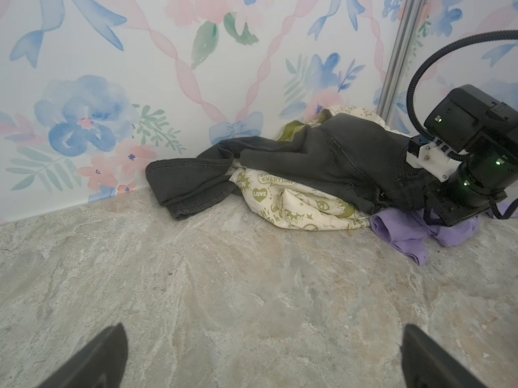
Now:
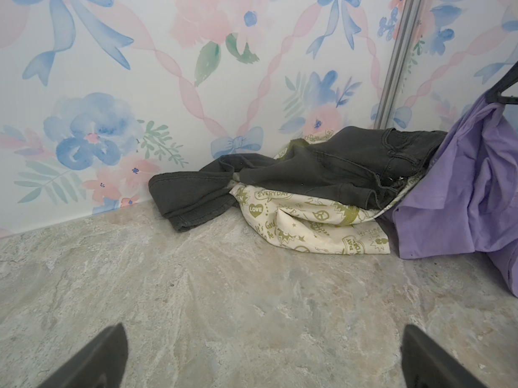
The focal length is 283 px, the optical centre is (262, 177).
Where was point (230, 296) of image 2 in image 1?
[230, 285]
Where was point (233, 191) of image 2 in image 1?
[233, 177]
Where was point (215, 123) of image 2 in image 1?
[213, 108]
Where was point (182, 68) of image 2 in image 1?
[178, 49]
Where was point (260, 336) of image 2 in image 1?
[260, 325]
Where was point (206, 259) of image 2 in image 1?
[205, 247]
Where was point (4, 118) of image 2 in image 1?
out of view
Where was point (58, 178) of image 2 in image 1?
[52, 164]
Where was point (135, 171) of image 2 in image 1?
[132, 157]
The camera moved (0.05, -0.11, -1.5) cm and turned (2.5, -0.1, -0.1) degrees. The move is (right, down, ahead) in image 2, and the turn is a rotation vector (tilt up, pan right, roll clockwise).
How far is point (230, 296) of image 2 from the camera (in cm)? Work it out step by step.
Same point in image 1: (230, 285)
Lens distortion: small, but non-square pixels can throw off triangulation
Estimated depth ≈ 42.4 cm
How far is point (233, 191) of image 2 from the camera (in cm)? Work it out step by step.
Same point in image 1: (233, 177)
Lens distortion: small
With the camera's turn undone = (233, 177) rotated by (-2.5, 0.1, 0.1) degrees = (233, 189)
Disparity in y = 189 - 191 = -2 px, too small to triangulate
Estimated depth ≈ 60.0 cm
